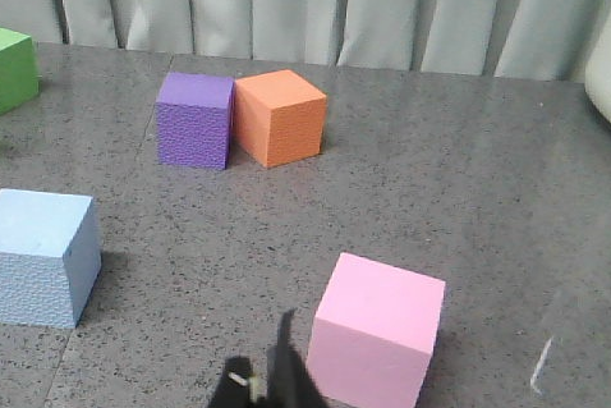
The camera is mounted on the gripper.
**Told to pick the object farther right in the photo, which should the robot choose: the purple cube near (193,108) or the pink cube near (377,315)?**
The pink cube

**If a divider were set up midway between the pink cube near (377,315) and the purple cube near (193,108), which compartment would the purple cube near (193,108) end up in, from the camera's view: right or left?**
Left

